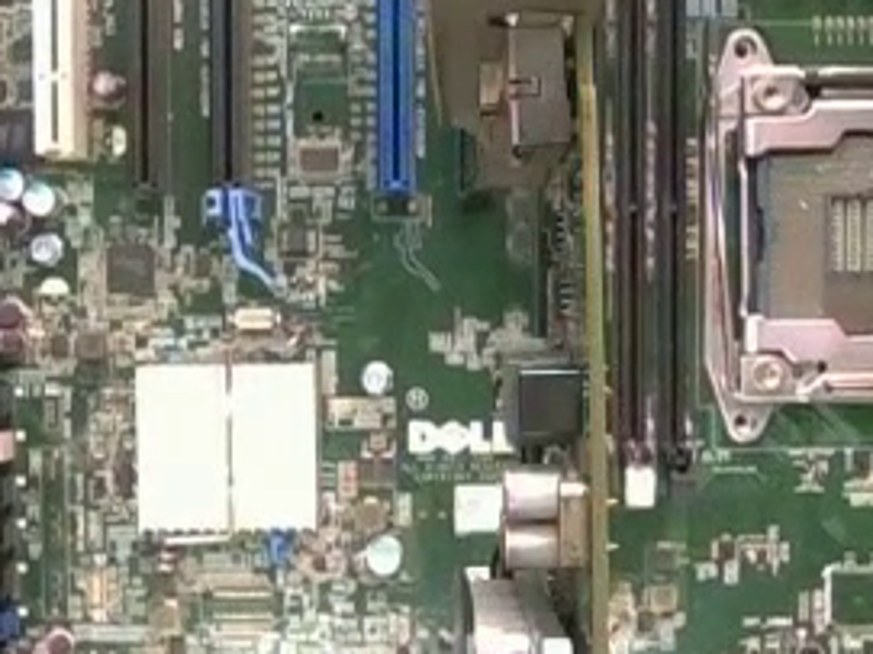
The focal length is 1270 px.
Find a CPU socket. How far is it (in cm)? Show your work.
Pixel: (861, 233)
Opposite edges: (851, 67), (856, 402)
Apparent size = √((856 - 851)² + (402 - 67)²) = 335 px
Physical size ≈ 8.4 cm
Distance from the camera = focal length · physical size / apparent size = 1270 · 8.4 / 335 = 31.8 cm
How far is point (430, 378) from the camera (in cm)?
32.0
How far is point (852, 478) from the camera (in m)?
0.323
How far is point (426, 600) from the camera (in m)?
0.322
